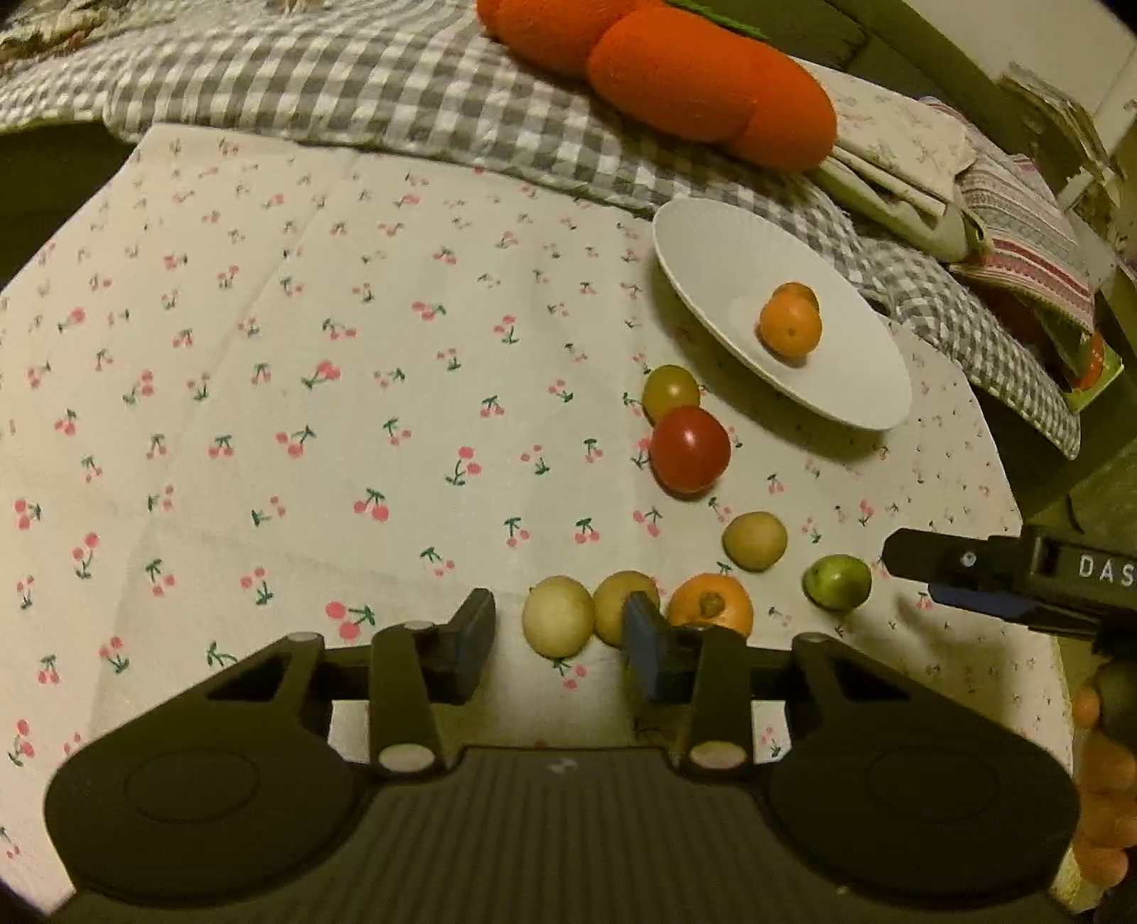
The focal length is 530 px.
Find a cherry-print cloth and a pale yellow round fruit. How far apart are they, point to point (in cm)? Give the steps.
Cherry-print cloth: at (333, 392), depth ≈ 20.9 cm
Pale yellow round fruit: at (558, 617), depth ≈ 17.2 cm
Offset across the image ≈ 12.6 cm
Depth offset = 20.9 - 17.2 = 3.7 cm
Straight-line distance = √(offset across the image² + depth offset²) = √(12.6² + 3.7²) = 13.1 cm
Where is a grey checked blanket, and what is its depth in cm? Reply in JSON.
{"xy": [389, 75], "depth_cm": 29.0}
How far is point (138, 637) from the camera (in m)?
0.132
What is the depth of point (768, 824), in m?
0.047
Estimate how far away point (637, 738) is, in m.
0.175
